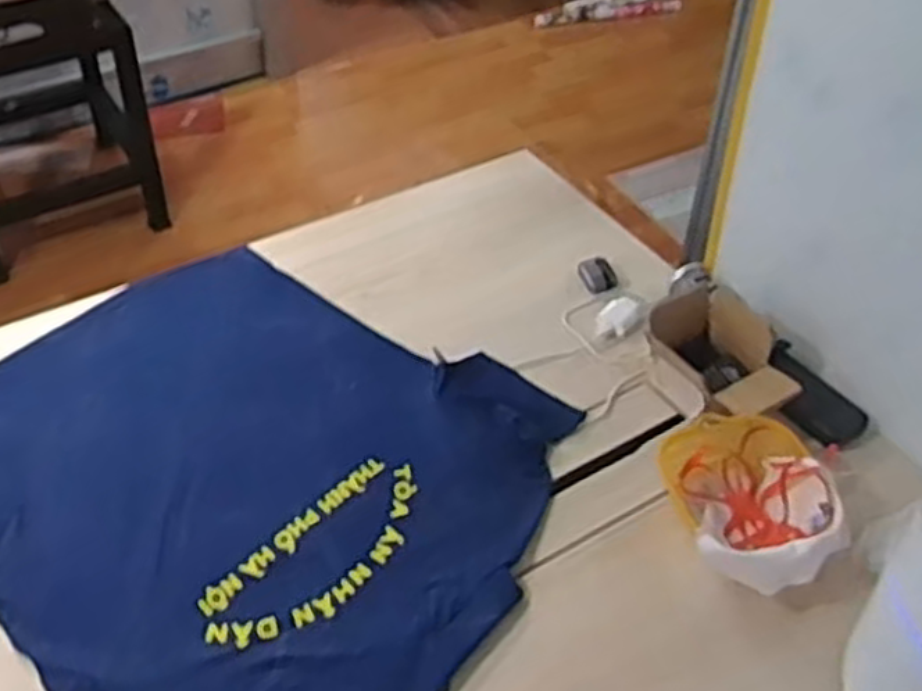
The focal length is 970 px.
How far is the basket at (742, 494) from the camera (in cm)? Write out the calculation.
Edges: (709, 414), (808, 584)
True size ≈ 21.4 cm
Apparent size = sqrt((808 - 709)^2 + (584 - 414)^2) = 197 px
Distance from the camera = focal length * true size / apparent size = 970 * 21.4 / 197 = 105.4 cm
